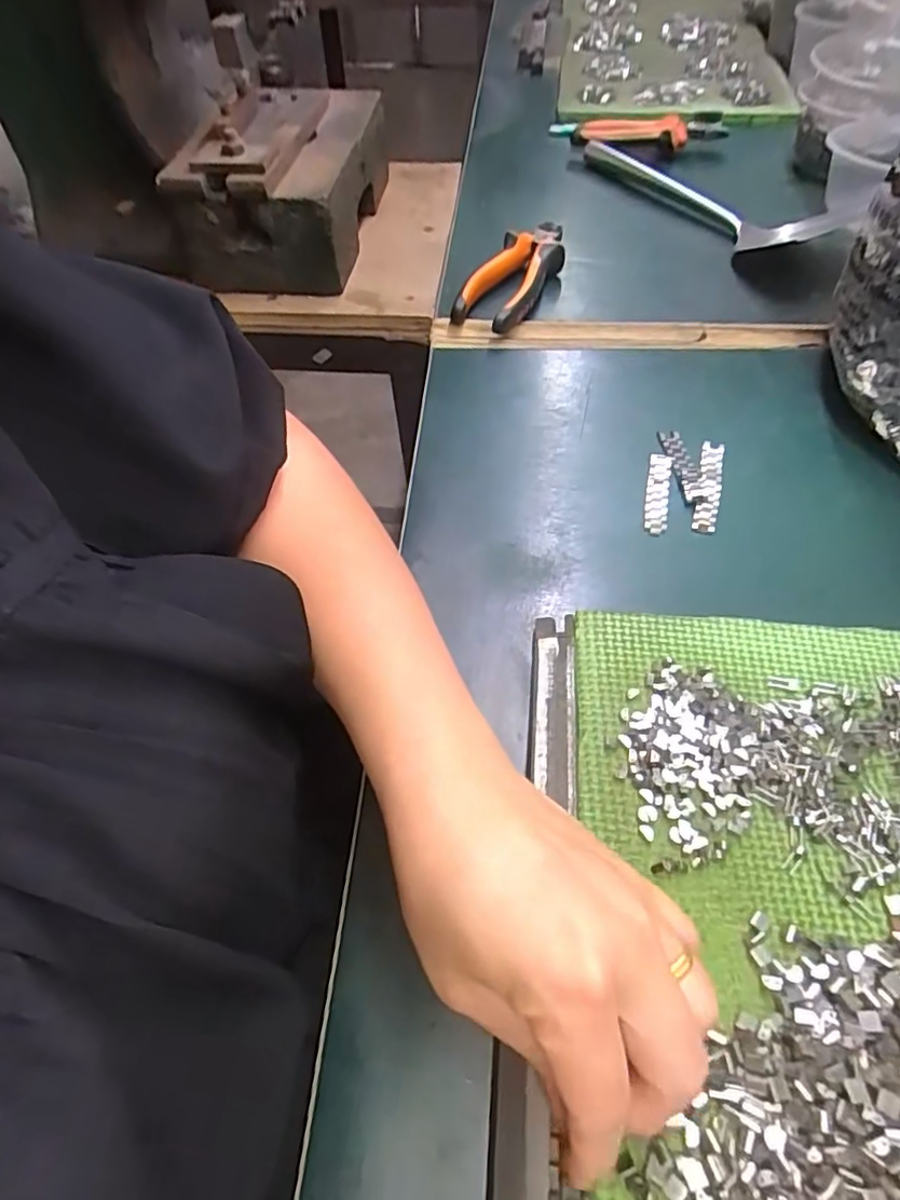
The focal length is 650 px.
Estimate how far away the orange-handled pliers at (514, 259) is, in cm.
51.4
